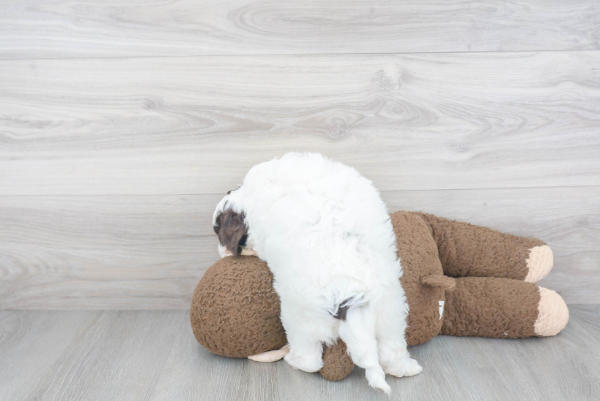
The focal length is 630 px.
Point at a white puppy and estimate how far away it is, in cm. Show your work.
Pixel: (323, 259)
Endpoints: (264, 164), (395, 375)
Size in the image = sqrt((395 - 264)^2 + (375 - 164)^2) = 248 px
Real size ≈ 31.3 cm
Distance from the camera = focal length * real size / size in the image = 630 * 31.3 / 248 = 79.5 cm
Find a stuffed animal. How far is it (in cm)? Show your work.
Pixel: (428, 279)
Endpoints: (190, 316), (551, 267)
Size in the image = sqrt((551 - 190)^2 + (316 - 267)^2) = 364 px
Real size ≈ 51.6 cm
Distance from the camera = focal length * real size / size in the image = 630 * 51.6 / 364 = 89.3 cm
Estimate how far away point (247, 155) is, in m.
0.974
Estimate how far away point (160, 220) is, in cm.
100.2
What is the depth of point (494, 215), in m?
0.988
